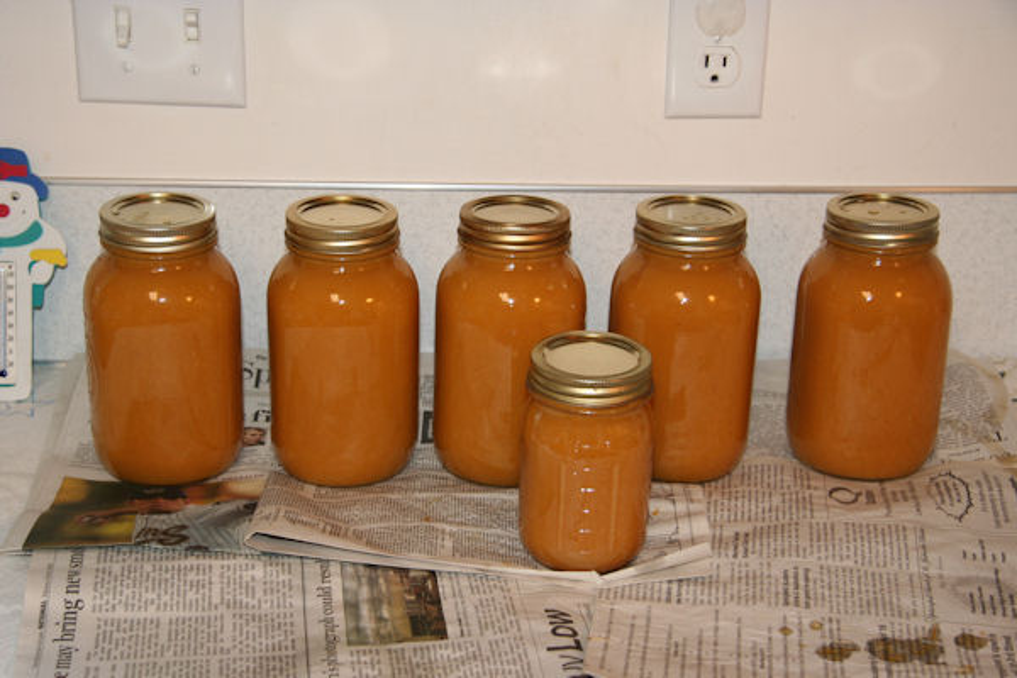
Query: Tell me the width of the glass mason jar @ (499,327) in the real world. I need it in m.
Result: 0.090m.
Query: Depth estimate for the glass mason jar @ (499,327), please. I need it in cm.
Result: 119.1cm.
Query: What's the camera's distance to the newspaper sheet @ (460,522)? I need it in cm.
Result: 118.5cm.
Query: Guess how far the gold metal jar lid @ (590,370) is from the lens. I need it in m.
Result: 1.116m.
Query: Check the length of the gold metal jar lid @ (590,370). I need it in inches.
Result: 2.8in.
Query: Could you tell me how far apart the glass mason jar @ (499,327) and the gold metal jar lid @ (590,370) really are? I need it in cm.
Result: 9.6cm.
